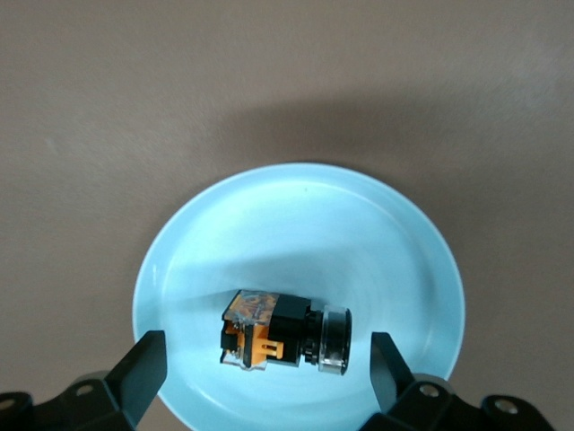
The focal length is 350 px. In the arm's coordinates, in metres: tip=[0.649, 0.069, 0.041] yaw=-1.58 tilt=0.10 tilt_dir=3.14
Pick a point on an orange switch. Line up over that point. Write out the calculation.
Orange switch: pixel (284, 329)
Going straight down, the gripper lands at: (269, 340)
Error right in the image: about 0.008 m
Error up in the image: about 0.004 m
Image right, in the arm's axes = (cos(yaw), sin(yaw)) = (cos(-1.58), sin(-1.58)) = (-0.009, -1.000)
Image up, in the arm's axes = (-sin(yaw), cos(yaw)) = (1.000, -0.009)
Move = error right * image right + error up * image up = 0.008 * (-0.009, -1.000) + 0.004 * (1.000, -0.009) = (0.004, -0.008) m
New position = tip + move = (0.649, 0.069) + (0.004, -0.008) = (0.653, 0.061) m
Length of the move = sqrt(0.004^2 + (-0.008)^2) = 0.009 m
Lined up already (within 0.02 m)? 0.009 < 0.02, so yes
